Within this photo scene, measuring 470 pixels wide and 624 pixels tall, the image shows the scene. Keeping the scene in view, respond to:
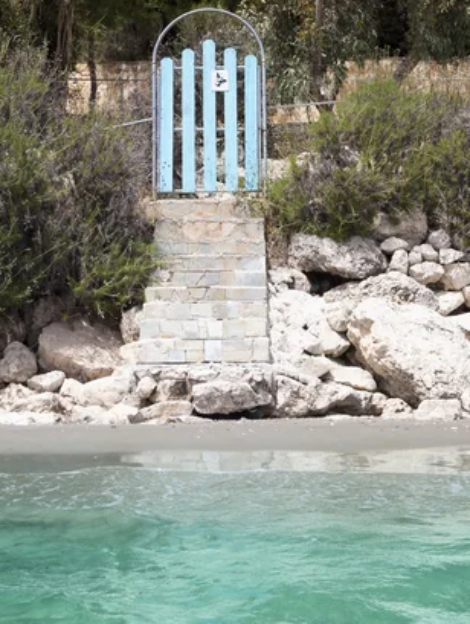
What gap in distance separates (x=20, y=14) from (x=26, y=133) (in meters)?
2.81

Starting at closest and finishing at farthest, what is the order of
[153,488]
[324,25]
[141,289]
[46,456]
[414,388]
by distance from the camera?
[153,488], [46,456], [414,388], [141,289], [324,25]

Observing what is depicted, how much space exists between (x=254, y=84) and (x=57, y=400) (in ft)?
14.7

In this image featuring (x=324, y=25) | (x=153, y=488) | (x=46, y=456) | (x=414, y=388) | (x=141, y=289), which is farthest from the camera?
(x=324, y=25)

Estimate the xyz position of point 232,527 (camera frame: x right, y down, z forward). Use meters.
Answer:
(-0.01, 0.94, 4.14)

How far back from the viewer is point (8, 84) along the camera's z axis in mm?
9548

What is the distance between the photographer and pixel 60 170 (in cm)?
956

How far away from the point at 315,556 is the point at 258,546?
250 millimetres

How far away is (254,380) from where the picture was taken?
7.55 m

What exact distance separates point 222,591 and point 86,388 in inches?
190

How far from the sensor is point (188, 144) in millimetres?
10384

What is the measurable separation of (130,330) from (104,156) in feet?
6.28

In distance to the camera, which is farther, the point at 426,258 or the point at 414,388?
the point at 426,258

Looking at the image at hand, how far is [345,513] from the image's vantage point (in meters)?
4.38

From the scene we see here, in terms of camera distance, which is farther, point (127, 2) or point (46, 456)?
point (127, 2)

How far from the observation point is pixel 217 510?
176 inches

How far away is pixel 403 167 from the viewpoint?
977 cm

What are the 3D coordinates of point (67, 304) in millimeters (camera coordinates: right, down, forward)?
(-1606, -73, 9171)

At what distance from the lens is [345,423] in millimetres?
7146

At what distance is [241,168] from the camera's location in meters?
12.1

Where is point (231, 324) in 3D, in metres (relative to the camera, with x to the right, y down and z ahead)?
(-0.03, 0.11, 8.46)

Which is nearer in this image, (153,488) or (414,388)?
(153,488)

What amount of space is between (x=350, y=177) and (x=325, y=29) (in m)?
4.67
